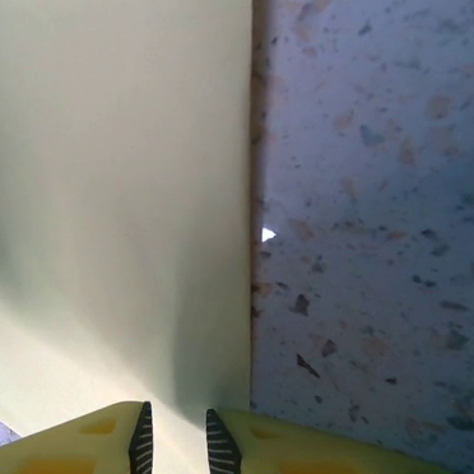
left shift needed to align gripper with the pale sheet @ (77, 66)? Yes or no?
yes
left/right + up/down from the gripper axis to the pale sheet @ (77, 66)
left by 1.8 centimeters; up by 6.2 centimeters
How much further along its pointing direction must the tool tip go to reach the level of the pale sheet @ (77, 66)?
1.7 centimeters
